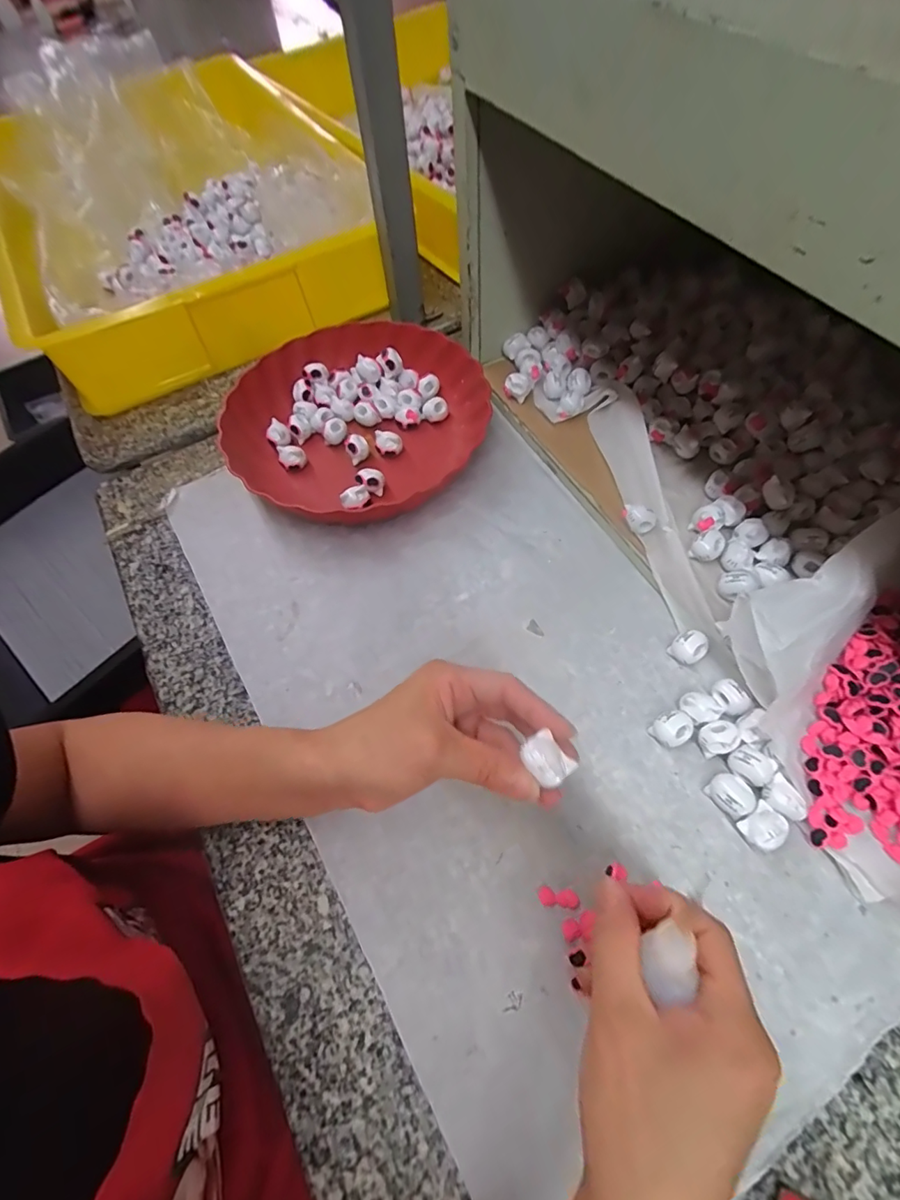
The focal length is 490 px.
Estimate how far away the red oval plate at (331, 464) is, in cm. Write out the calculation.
Endpoints: (219, 420), (490, 420)
Real size ≈ 26.4 cm
Apparent size = 490 - 219 = 271 px
Distance = focal length * real size / apparent size = 490 * 26.4 / 271 = 47.7 cm
